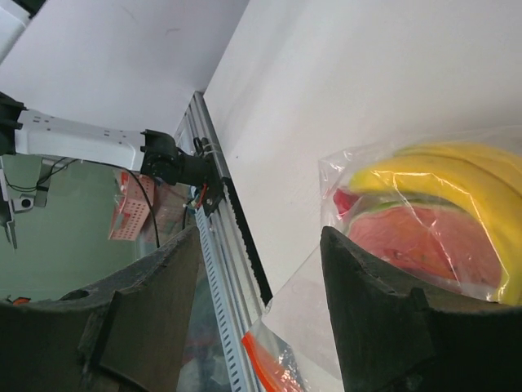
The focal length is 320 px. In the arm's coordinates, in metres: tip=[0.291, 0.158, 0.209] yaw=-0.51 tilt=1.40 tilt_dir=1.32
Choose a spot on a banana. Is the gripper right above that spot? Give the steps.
Banana: at (453, 180)
Where the gripper would land: (421, 259)
Gap right in the image ≈ 0.037 m
Gap up in the image ≈ 0.044 m
Image right, in the arm's axes = (cos(yaw), sin(yaw)) = (cos(-0.51), sin(-0.51)) = (0.873, -0.488)
Image up, in the arm's axes = (-sin(yaw), cos(yaw)) = (0.488, 0.873)
Move = gap right × image right + gap up × image up = 0.037 × (0.873, -0.488) + 0.044 × (0.488, 0.873) = (0.054, 0.020) m
Target = tip + move = (0.291, 0.158) + (0.054, 0.020) = (0.345, 0.178) m
Distance to move = √(0.054² + 0.020²) = 0.058 m
Lined up (within 0.02 m)? 0.058 ≥ 0.02, so no
